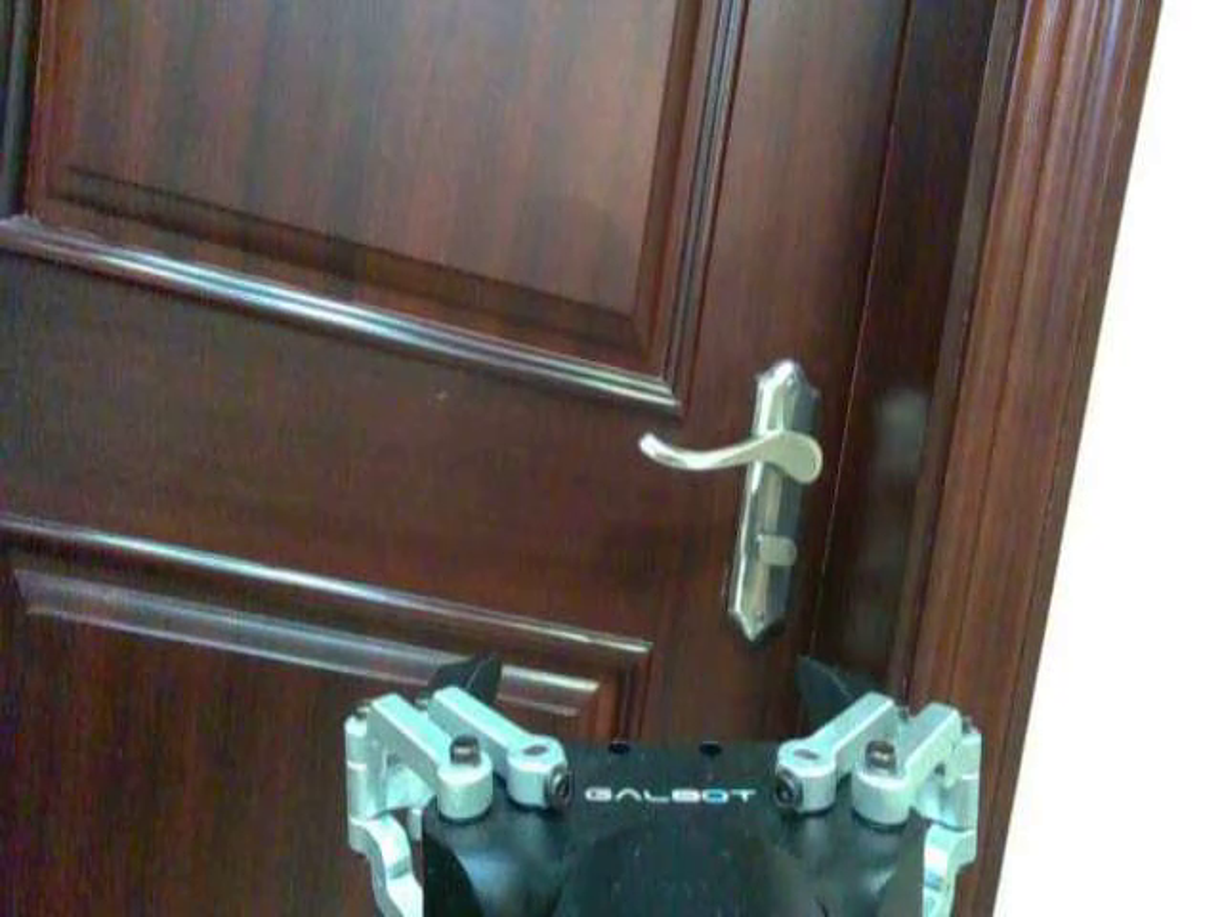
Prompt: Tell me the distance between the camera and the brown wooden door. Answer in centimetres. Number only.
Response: 39.5

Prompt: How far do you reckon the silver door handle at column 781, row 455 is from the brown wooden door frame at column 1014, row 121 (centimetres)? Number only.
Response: 18.2

